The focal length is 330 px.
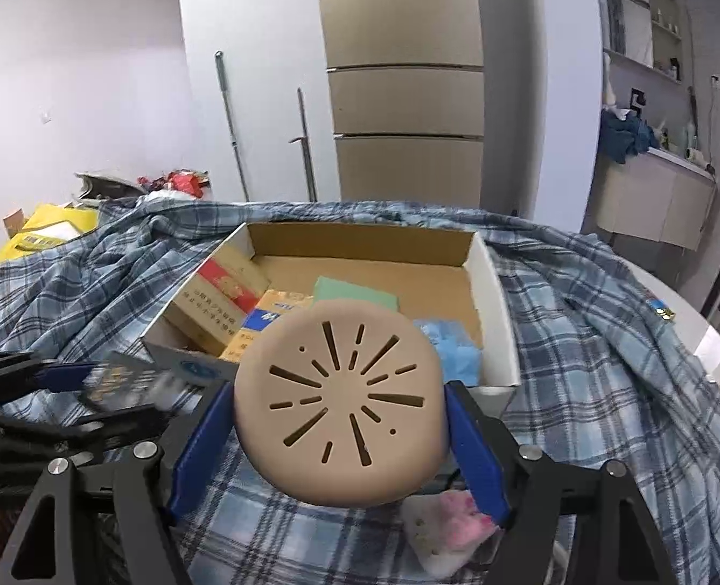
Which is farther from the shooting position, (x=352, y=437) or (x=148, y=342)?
(x=148, y=342)

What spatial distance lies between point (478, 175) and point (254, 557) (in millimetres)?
1193

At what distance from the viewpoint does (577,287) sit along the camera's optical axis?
265 mm

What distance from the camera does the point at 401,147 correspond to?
106.5cm

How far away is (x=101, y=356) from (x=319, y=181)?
4.818 ft

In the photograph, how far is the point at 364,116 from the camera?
1.02 metres

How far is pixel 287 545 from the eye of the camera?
0.13 metres

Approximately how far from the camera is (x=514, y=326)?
25.3 cm

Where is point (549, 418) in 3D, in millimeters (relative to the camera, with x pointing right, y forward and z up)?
(125, 179, -81)

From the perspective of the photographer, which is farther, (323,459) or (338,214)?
(338,214)

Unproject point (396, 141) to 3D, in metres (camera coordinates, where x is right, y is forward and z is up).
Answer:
(0.133, 1.056, 0.520)

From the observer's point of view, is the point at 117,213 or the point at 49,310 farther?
the point at 117,213

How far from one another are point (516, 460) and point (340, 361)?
0.07 meters

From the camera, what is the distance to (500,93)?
1249mm

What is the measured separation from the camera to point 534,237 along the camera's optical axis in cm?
31.9

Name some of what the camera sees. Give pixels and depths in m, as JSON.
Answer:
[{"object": "box", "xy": [495, 292], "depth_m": 0.228}, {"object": "round beige soft bun toy", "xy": [337, 405], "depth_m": 0.106}]

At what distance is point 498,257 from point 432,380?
0.875 ft

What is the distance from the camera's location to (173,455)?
65 millimetres
